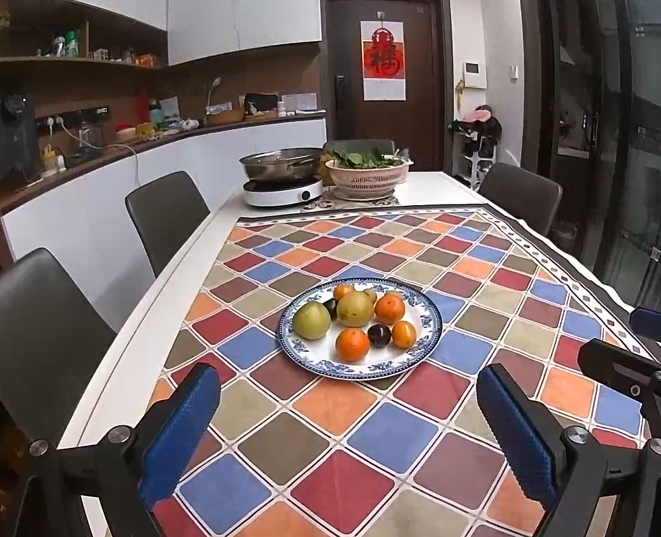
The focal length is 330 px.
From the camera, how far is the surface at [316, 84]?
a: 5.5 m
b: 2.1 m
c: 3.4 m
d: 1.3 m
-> b: 2.1 m
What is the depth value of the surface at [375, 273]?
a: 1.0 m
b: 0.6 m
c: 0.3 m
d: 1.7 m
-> b: 0.6 m
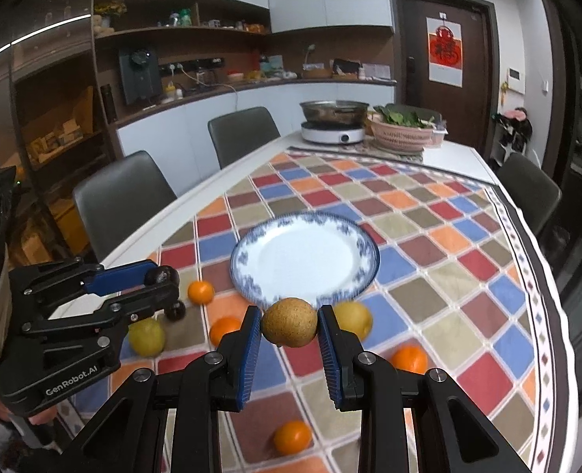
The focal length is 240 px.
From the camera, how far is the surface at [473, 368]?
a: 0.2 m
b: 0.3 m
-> a: 0.2 m
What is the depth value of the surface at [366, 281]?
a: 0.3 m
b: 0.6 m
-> a: 0.3 m
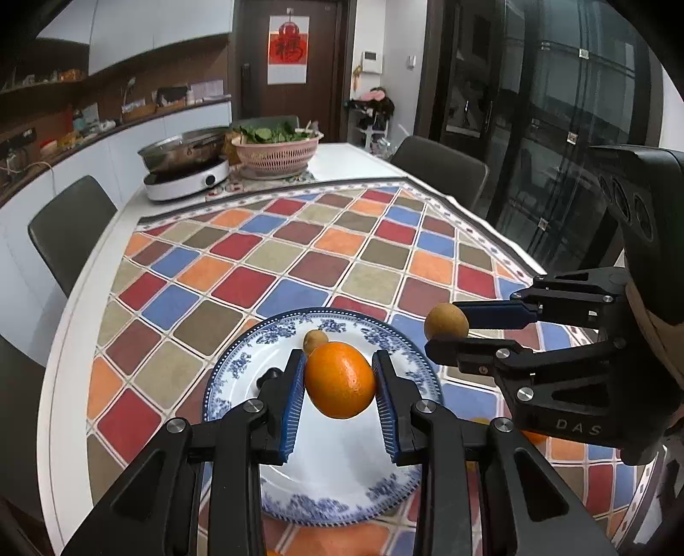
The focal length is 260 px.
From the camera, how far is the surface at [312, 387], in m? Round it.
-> 0.1 m
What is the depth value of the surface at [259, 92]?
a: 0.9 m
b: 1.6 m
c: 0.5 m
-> b: 1.6 m
